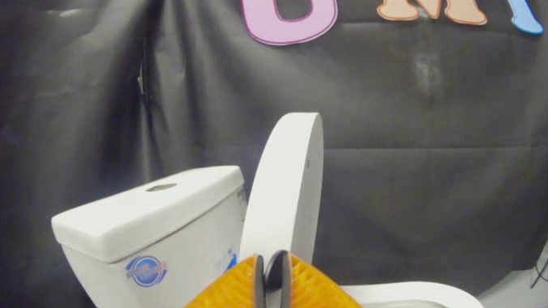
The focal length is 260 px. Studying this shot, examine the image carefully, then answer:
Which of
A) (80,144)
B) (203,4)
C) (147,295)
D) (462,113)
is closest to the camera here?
(147,295)

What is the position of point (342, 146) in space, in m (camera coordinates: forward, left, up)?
(0.634, -0.167, 0.021)

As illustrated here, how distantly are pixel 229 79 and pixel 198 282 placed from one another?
0.587m

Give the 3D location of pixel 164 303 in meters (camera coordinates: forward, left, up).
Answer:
(0.212, 0.111, -0.174)

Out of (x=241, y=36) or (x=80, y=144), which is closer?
(x=80, y=144)

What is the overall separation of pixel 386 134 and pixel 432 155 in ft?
0.440

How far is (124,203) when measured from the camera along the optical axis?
0.253m

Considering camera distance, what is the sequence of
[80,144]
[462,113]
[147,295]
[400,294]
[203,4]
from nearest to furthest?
[147,295] < [400,294] < [80,144] < [462,113] < [203,4]

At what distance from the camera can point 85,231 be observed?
0.565 feet

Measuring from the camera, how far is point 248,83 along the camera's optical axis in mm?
680

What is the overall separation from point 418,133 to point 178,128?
59.5 cm

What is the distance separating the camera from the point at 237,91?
69.2 cm

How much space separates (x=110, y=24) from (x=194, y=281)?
0.655 m

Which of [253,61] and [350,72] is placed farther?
[253,61]

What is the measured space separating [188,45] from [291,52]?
0.968 ft

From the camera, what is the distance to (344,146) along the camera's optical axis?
0.632 m

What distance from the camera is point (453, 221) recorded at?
56.7 cm

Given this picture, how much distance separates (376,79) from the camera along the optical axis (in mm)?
584

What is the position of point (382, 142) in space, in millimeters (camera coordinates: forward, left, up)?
(603, -262, 32)

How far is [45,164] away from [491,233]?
1115 mm

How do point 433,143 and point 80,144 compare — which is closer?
point 80,144

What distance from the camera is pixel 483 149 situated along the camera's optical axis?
520mm

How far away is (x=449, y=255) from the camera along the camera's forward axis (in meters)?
0.579
